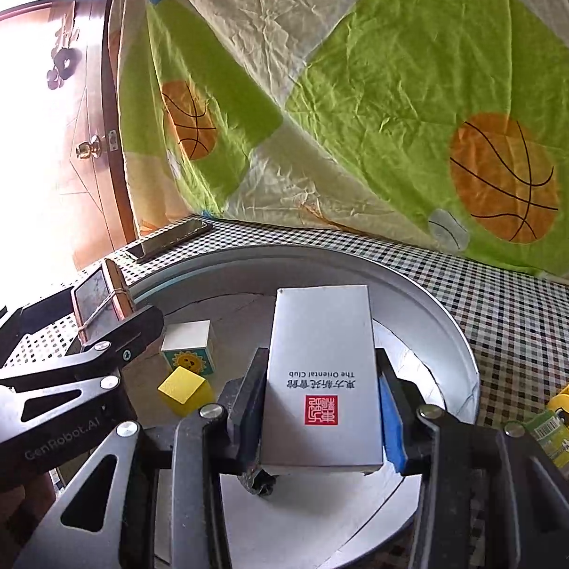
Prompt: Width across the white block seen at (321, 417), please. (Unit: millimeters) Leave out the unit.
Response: 39

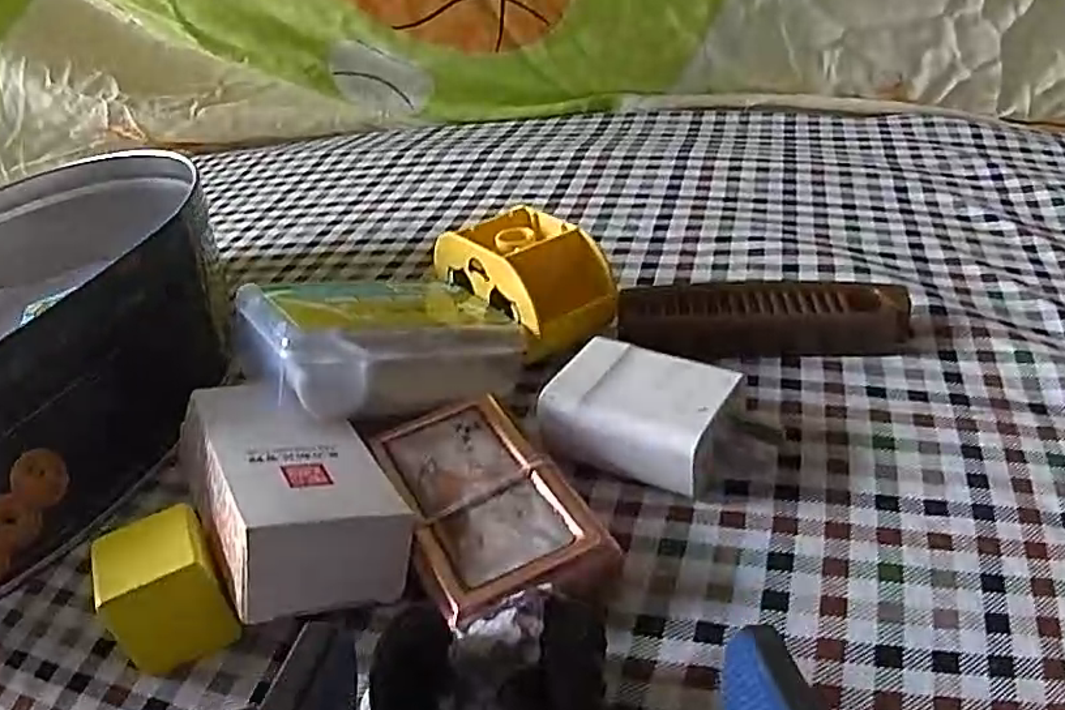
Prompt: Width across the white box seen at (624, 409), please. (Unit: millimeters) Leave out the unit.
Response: 50

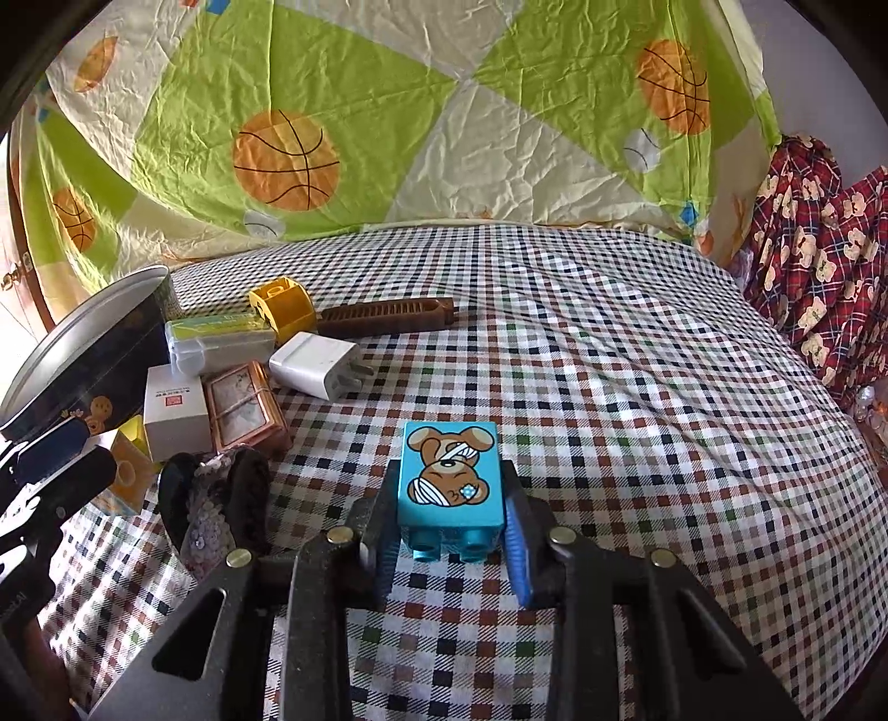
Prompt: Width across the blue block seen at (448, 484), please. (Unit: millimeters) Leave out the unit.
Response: 31

